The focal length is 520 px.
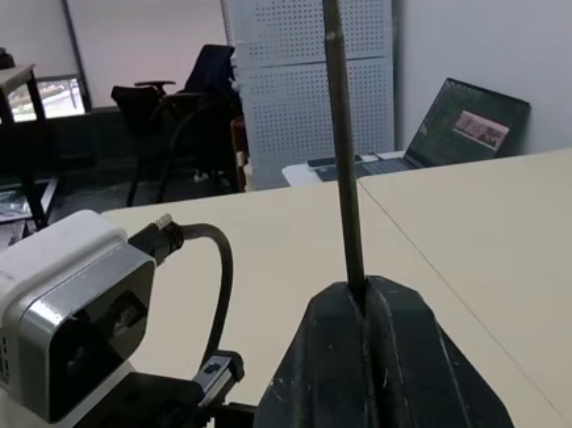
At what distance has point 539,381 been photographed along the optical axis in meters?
0.357

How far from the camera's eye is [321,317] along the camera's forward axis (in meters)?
0.076

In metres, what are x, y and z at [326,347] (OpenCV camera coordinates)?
(0.006, 0.018, 0.070)

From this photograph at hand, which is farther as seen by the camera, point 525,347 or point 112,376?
point 525,347

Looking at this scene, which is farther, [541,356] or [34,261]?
[541,356]

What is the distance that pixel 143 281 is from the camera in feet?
0.511

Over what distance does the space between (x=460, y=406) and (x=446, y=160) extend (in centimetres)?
98.8

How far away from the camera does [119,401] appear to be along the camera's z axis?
164 millimetres

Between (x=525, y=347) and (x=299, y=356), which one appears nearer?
(x=299, y=356)

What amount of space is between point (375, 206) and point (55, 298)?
1.878 feet

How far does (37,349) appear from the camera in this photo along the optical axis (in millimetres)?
127

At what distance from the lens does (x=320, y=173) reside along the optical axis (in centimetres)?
109.7

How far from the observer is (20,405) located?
0.138m

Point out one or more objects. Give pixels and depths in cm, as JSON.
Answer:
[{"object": "thin rod", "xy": [343, 143], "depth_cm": 9.3}]

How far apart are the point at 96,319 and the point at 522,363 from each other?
0.341 meters

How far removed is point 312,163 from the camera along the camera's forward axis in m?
1.148

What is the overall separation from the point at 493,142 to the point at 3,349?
0.916 meters

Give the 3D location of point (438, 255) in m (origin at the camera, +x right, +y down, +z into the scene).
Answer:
(0.162, 0.044, 0.541)
